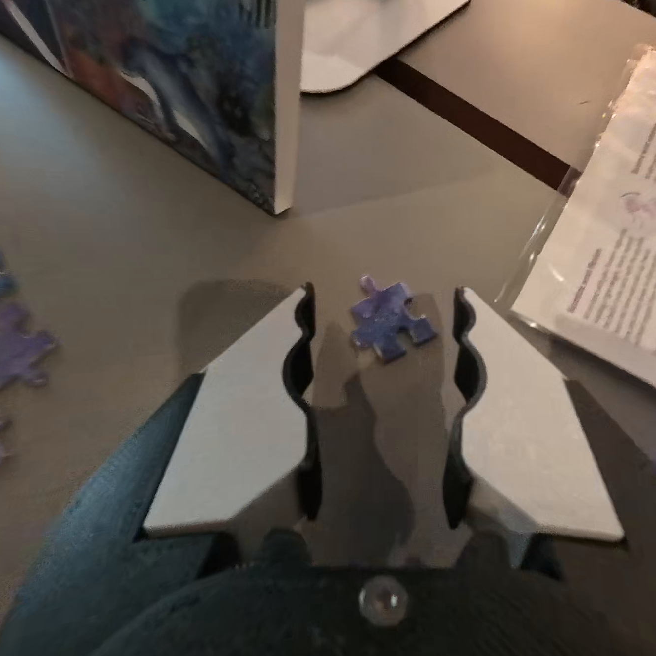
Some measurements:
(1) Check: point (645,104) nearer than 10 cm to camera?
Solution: No
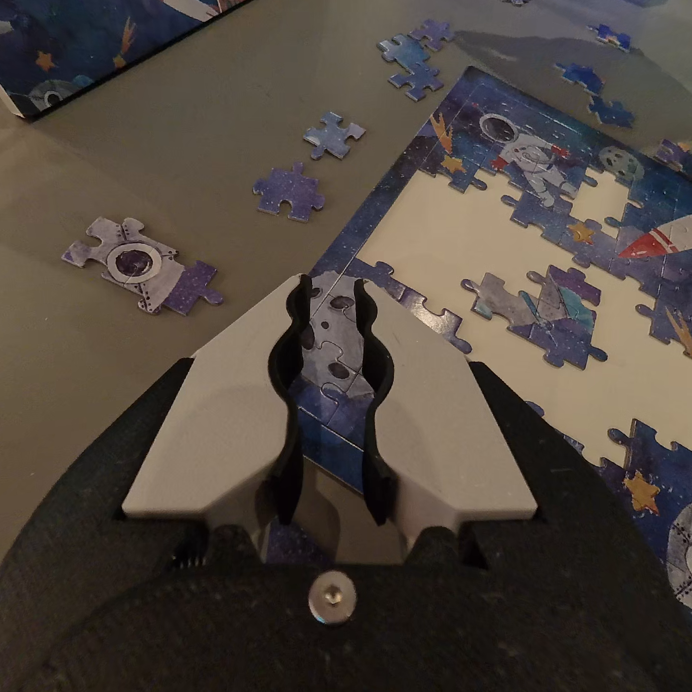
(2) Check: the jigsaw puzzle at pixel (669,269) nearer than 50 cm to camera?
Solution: Yes
